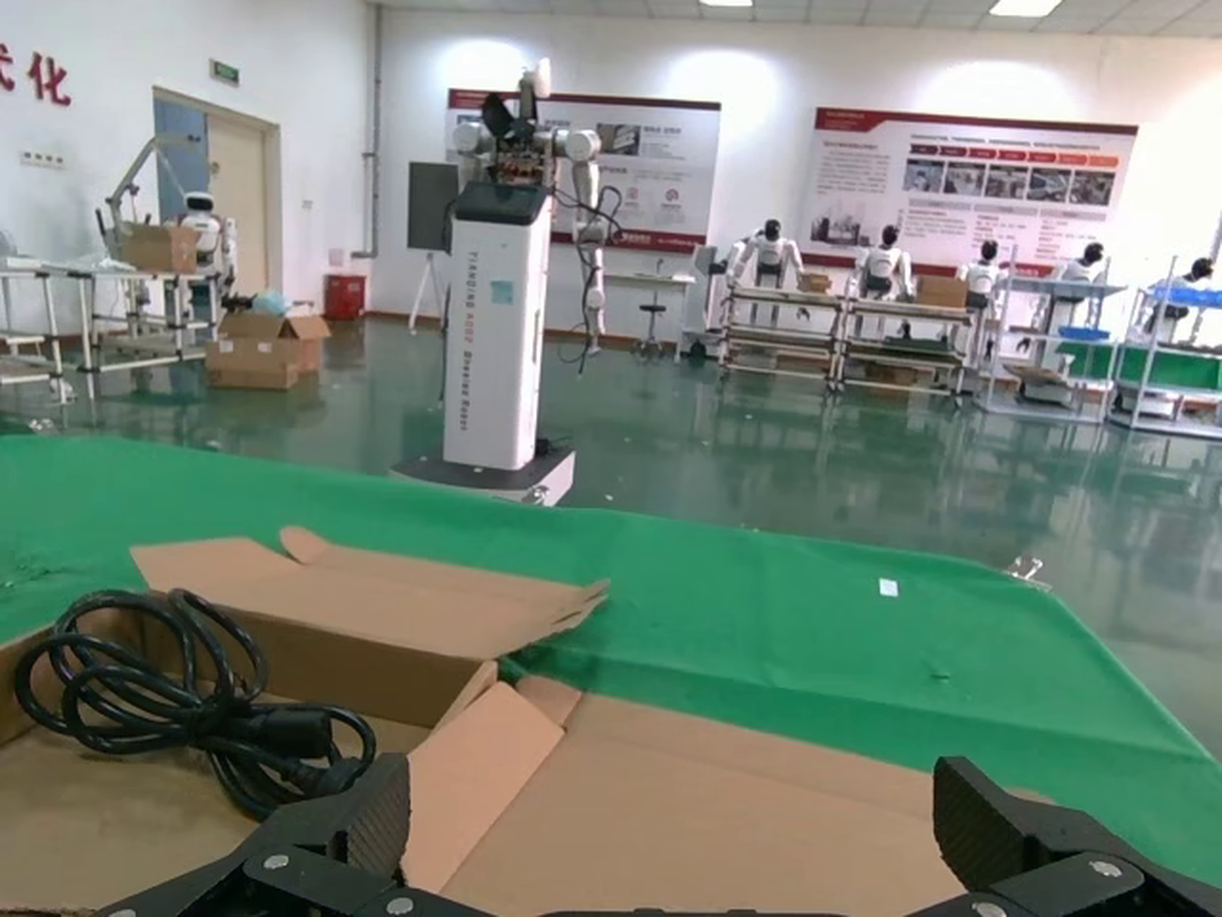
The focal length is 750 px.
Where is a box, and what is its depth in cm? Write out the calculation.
Location: (264, 352)
Opposite edges: (207, 349), (319, 353)
Size in the image = √((319 − 207)² + (353 − 349)²) = 112 px
Real size ≈ 71.3 cm
Distance from the camera = focal length × real size / size in the image = 750 × 71.3 / 112 = 477.5 cm
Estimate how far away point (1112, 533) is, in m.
3.31
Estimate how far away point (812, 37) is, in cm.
599.3
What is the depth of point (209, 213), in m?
5.11
